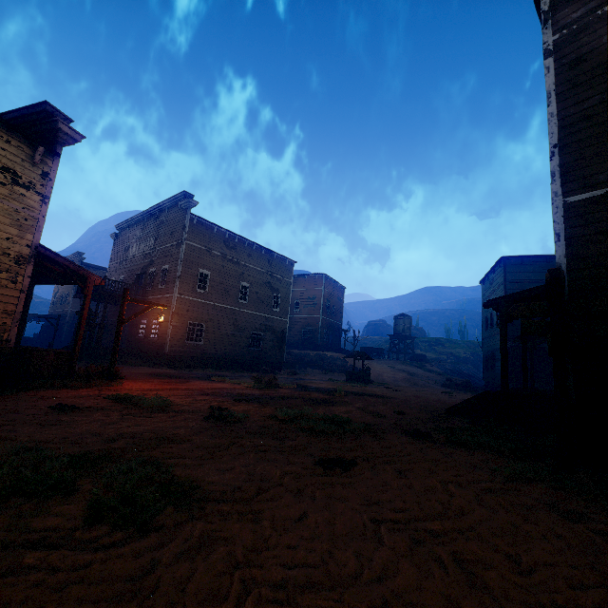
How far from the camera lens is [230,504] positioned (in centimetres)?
296

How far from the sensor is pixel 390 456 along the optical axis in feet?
16.4

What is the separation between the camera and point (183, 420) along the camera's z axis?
6.39m

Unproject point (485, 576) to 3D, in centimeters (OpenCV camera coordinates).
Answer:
(131, 195, 218)

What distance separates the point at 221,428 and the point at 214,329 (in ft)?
60.7

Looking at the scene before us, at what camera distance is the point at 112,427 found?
5289 mm

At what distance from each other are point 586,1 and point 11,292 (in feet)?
52.3

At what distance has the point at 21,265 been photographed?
897 centimetres

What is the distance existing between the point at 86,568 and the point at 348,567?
5.84 feet

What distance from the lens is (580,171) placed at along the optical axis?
241 inches

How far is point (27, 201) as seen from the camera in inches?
357

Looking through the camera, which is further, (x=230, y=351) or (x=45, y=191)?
(x=230, y=351)

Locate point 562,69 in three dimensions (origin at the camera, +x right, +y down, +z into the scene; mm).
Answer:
(5682, -5139, 6672)

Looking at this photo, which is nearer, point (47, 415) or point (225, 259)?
point (47, 415)

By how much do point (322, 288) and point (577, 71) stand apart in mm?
36881

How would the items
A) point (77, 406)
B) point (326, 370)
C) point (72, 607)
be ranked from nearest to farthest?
1. point (72, 607)
2. point (77, 406)
3. point (326, 370)

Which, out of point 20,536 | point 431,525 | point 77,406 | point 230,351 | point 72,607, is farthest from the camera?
point 230,351

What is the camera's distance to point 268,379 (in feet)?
46.3

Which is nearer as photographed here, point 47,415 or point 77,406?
point 47,415

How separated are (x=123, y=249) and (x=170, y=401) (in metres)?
26.0

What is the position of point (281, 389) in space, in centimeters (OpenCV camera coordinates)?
(-97, 370, 1324)

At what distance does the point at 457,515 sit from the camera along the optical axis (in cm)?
304

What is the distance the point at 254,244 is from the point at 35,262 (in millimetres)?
17415
